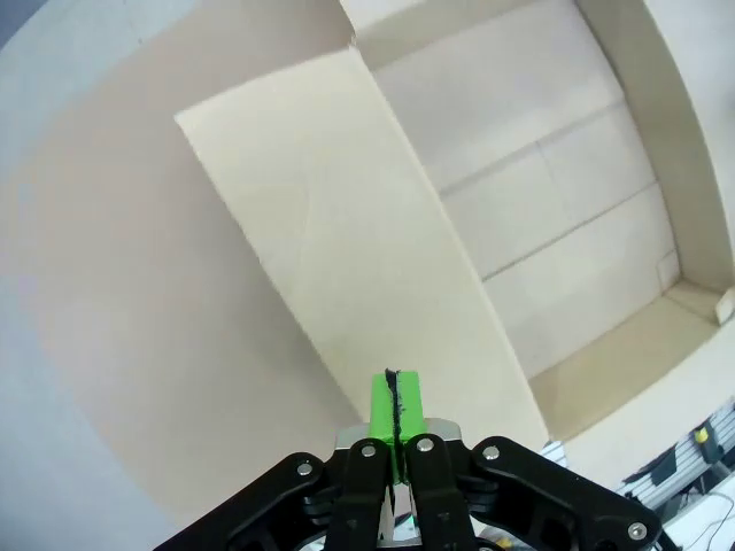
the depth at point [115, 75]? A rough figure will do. 330 mm
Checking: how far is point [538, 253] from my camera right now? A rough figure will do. 378 mm
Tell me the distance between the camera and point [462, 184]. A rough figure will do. 362 mm
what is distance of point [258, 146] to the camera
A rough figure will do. 221 mm
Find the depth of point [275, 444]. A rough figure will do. 426 mm
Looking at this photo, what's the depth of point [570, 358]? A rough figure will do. 401 mm
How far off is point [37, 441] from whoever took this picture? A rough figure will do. 436 mm
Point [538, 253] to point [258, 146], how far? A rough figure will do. 280 mm
